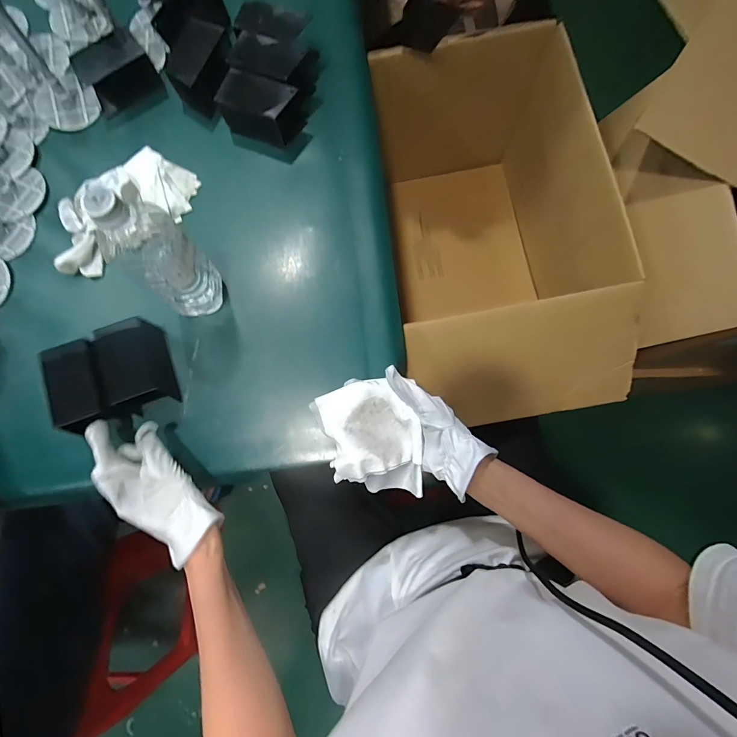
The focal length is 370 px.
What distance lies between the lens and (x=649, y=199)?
0.657 metres

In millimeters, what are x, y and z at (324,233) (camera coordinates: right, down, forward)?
(-64, -196, 537)

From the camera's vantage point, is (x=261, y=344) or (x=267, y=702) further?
(x=261, y=344)

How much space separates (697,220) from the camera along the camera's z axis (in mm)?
597

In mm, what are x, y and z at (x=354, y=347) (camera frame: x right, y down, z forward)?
(-18, -27, 480)

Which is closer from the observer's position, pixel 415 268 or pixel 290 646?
pixel 415 268

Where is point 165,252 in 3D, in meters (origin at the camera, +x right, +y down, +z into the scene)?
(-0.202, -0.115, 0.366)

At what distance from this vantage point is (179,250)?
385mm

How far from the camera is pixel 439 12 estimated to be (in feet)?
1.854

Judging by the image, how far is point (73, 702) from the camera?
563mm

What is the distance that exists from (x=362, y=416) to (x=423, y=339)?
17.1 cm

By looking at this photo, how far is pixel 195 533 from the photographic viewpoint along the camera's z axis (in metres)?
0.385

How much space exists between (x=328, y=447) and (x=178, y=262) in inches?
10.66

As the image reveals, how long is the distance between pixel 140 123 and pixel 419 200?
1.919 ft

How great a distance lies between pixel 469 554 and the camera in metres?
0.444

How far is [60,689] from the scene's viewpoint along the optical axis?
53.3 cm

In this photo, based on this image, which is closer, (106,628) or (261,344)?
(261,344)

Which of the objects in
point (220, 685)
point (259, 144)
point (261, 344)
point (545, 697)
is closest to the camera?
point (545, 697)

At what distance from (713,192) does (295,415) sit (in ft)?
2.390

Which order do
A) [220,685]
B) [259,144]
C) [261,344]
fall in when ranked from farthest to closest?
[259,144] > [261,344] > [220,685]

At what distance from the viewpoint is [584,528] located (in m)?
0.376

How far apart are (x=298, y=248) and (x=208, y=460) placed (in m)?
0.314

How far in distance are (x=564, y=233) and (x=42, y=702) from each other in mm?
1128
